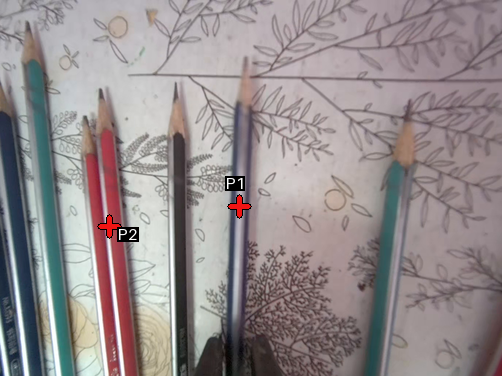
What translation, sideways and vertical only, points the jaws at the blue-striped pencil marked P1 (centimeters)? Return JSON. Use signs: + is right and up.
{"right_cm": 0.1, "up_cm": 4.9}
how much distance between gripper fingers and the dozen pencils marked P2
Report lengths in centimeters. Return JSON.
{"answer_cm": 7.0}
